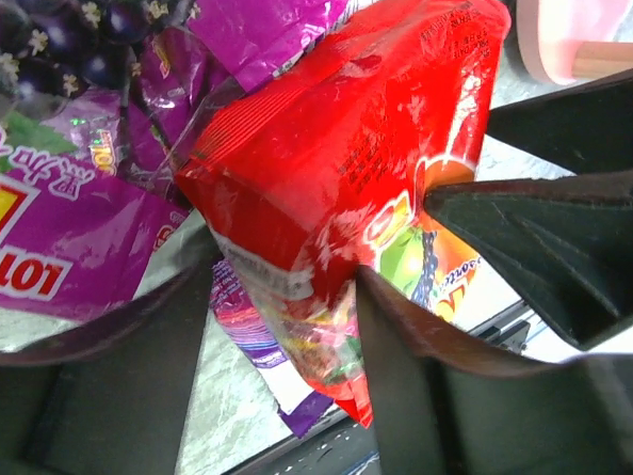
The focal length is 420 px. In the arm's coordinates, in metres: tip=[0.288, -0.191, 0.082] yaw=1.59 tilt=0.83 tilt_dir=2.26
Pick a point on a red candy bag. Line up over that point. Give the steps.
Red candy bag: pixel (307, 176)
Going straight down, the gripper lands at: (281, 271)
Gap right in the picture ≈ -0.003 m
Gap up in the picture ≈ 0.039 m
Picture right, in the arm's axes = (cos(yaw), sin(yaw)) = (cos(1.59), sin(1.59)) = (-0.019, 1.000)
Picture up, in the arm's axes = (-sin(yaw), cos(yaw)) = (-1.000, -0.019)
Move = gap right × picture right + gap up × picture up = -0.003 × (-0.019, 1.000) + 0.039 × (-1.000, -0.019) = (-0.039, -0.004) m
Goal = tip + move = (0.288, -0.191) + (-0.039, -0.004) = (0.249, -0.195) m
Length of the move = √((-0.039)² + (-0.004)²) = 0.039 m
Lined up already (within 0.02 m)? 0.039 ≥ 0.02, so no
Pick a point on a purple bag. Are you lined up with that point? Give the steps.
Purple bag: pixel (87, 84)
Going straight down, the gripper lands at: (281, 271)
Gap right in the picture ≈ -0.048 m
Gap up in the picture ≈ 0.065 m
Picture right, in the arm's axes = (cos(yaw), sin(yaw)) = (cos(1.59), sin(1.59)) = (-0.019, 1.000)
Picture up, in the arm's axes = (-sin(yaw), cos(yaw)) = (-1.000, -0.019)
Move = gap right × picture right + gap up × picture up = -0.048 × (-0.019, 1.000) + 0.065 × (-1.000, -0.019) = (-0.064, -0.049) m
Goal = tip + move = (0.288, -0.191) + (-0.064, -0.049) = (0.224, -0.240) m
Length of the move = √((-0.064)² + (-0.049)²) = 0.081 m
Lined up (within 0.02 m)? 0.081 ≥ 0.02, so no
